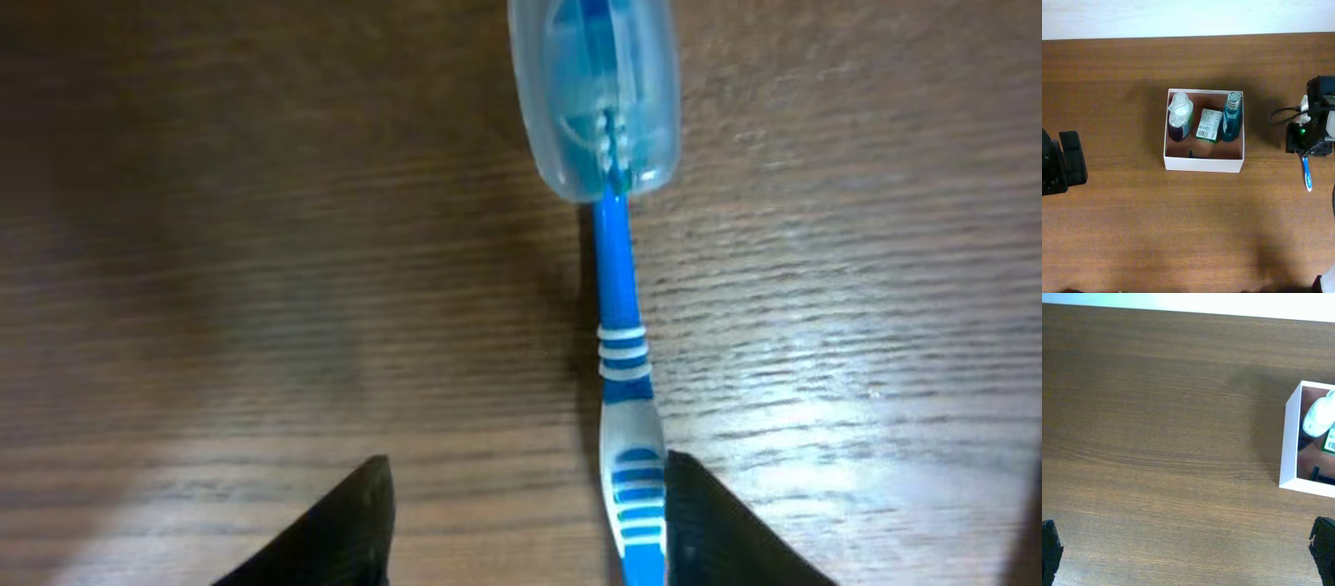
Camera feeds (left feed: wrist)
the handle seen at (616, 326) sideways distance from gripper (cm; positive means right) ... 1.9
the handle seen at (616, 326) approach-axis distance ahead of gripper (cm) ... 1.7
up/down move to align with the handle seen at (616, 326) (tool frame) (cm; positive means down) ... -2.3
